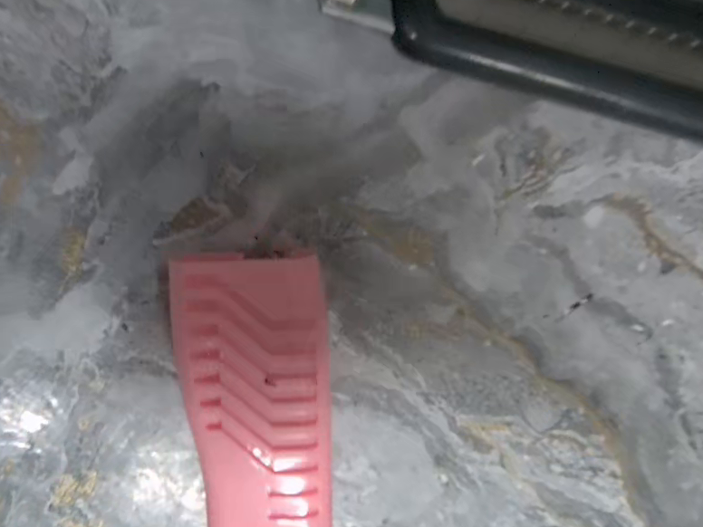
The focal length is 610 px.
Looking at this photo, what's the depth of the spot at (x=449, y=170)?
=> Approximately 148 mm.
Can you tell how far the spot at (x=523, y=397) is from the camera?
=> Close to 158 mm.
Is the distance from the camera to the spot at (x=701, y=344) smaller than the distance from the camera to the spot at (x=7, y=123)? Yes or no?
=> no
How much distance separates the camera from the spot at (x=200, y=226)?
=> 139 mm, roughly.
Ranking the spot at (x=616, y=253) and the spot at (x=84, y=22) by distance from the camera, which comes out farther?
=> The spot at (x=616, y=253) is deeper.
